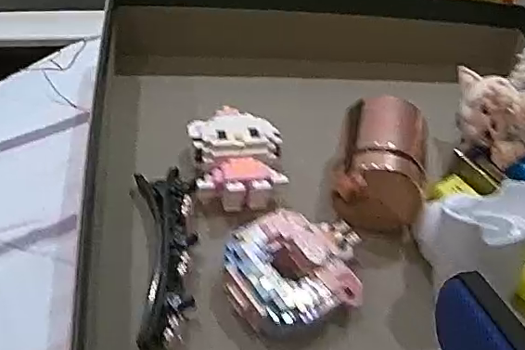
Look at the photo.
Question: To put the black hair clip at (168,262) where the rose-gold cylinder at (381,166) is, should it go right or left in the photo?
Answer: right

Question: To place the small plush at (505,110) at the rose-gold cylinder at (381,166), which direction across the image would it travel, left or right?
Answer: left

Question: Which way, up or down in the image, would the black hair clip at (168,262) have to slide to end up at the small plush at (505,110)?
Answer: up

Question: Does the rose-gold cylinder at (381,166) need to move down or up in the image so that it reaches the black hair clip at (168,262)?
Answer: down

